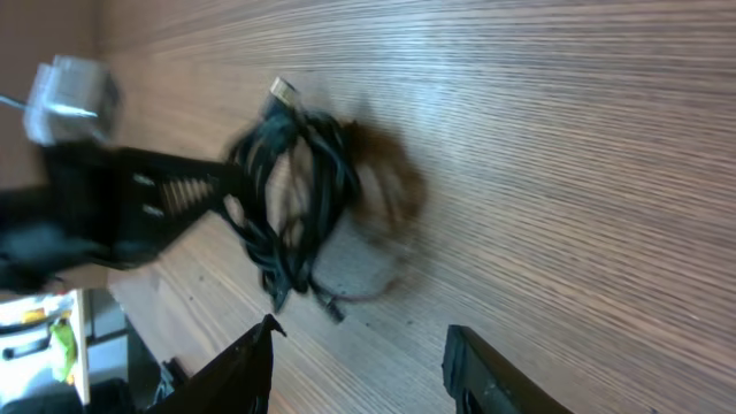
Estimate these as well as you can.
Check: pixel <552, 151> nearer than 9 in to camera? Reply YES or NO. YES
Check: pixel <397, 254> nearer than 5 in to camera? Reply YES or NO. NO
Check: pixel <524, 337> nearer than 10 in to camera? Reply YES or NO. YES
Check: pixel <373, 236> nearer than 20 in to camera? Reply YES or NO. YES
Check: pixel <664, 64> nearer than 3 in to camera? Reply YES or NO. NO
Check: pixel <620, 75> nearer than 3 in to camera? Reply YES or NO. NO
